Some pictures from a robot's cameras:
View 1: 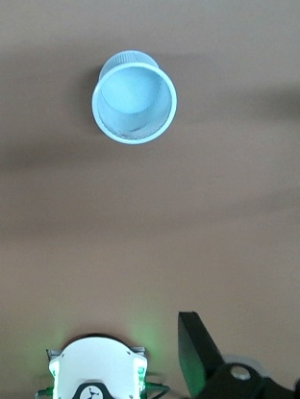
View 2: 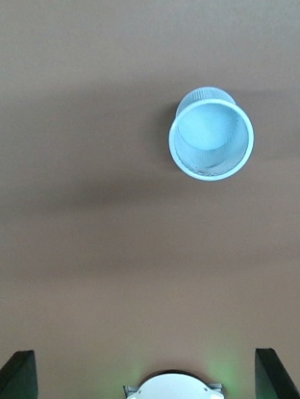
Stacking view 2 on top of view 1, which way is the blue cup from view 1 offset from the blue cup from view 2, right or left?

left

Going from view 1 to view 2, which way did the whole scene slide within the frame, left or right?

right

